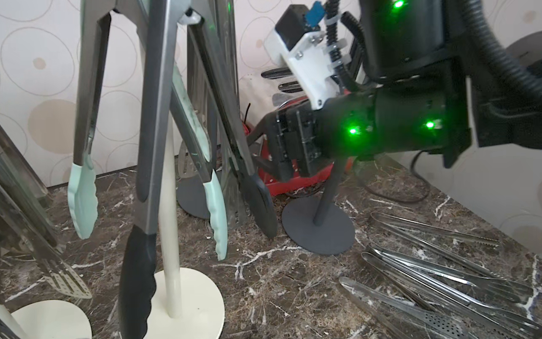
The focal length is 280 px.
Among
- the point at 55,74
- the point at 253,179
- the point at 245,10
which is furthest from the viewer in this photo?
the point at 245,10

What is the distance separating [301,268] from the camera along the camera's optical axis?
1.548 ft

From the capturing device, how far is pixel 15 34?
0.409 meters

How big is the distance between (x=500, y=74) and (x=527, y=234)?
62.4cm

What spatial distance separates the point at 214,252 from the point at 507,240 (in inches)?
22.66

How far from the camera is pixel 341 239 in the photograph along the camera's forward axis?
53.3 cm

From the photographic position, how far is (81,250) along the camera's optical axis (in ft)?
1.373

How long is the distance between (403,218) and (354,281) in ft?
0.720

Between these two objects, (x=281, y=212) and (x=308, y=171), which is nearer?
(x=308, y=171)

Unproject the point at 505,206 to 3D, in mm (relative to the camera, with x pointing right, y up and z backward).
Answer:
(497, -80, -682)

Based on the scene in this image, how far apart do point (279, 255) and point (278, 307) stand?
0.301ft

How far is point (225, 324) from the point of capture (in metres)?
0.375

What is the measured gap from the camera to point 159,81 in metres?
0.141

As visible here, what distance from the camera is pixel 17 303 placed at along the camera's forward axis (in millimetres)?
337

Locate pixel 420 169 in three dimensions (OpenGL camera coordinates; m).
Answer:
(0.387, -0.005, -0.814)

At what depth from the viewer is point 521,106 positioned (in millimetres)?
201

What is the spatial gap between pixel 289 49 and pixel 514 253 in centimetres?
58.8

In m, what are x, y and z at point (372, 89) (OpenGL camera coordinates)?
(0.086, 0.064, -0.269)

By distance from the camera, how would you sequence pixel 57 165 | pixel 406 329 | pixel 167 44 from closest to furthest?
pixel 167 44 → pixel 406 329 → pixel 57 165

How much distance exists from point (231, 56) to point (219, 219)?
11.6 cm

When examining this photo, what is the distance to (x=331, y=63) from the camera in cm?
29.9

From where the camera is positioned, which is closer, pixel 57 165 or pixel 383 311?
pixel 383 311
